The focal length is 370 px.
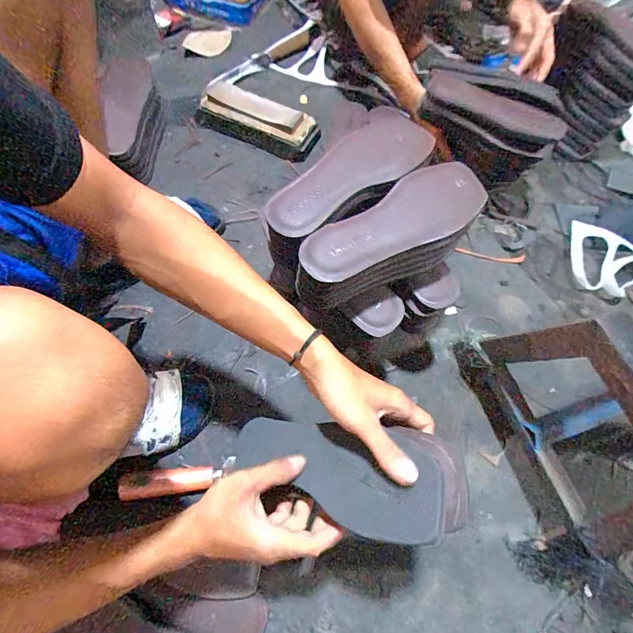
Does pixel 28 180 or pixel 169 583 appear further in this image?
pixel 169 583

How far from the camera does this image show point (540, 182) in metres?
0.80

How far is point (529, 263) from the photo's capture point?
0.71m

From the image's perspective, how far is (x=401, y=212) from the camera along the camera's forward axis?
42.6cm

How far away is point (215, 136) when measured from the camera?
803mm

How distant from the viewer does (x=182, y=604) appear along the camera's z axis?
1.483 feet

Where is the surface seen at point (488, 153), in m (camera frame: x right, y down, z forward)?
(0.306, -0.290, 0.655)

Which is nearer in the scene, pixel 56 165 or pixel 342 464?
pixel 56 165

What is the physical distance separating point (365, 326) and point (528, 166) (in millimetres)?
455

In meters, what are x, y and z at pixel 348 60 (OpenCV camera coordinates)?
(0.076, -0.616, 0.888)

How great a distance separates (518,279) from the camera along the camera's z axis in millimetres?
690

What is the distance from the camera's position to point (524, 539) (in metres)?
0.51

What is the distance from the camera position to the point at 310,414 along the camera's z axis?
1.863 ft

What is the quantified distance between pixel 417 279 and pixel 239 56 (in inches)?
30.59

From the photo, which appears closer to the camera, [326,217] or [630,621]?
[326,217]

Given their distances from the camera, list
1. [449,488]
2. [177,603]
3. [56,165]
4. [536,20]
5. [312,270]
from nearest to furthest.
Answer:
[56,165], [449,488], [312,270], [177,603], [536,20]

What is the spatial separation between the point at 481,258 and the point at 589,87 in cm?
40.1

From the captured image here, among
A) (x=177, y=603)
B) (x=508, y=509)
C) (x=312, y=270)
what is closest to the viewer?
(x=312, y=270)

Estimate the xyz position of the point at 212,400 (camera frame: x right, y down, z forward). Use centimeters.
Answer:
(-16.5, 13.4, 58.6)

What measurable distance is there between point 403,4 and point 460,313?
3.285ft

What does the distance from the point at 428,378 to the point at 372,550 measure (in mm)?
271

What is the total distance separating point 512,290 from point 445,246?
32.4 centimetres

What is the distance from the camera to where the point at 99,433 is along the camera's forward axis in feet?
0.66
